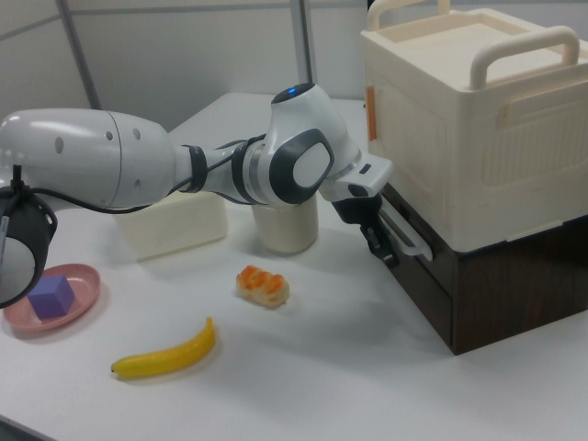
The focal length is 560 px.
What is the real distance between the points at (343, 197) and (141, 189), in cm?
33.4
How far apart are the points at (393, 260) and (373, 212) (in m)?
0.12
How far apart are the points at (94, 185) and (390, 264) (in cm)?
53.5
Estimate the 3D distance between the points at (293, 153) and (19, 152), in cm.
33.4
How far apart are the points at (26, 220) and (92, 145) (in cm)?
10.2
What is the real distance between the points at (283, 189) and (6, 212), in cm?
34.8
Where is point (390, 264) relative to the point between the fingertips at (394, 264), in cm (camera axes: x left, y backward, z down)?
1.1, 1.8, -0.1
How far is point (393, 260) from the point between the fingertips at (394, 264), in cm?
2.4
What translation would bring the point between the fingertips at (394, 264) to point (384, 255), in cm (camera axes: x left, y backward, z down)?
2.6, 4.9, -1.7
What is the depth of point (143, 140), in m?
0.60
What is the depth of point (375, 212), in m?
0.87
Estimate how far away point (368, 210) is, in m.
0.86
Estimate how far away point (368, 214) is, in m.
0.87
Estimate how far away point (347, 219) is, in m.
0.88
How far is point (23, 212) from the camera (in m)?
0.51
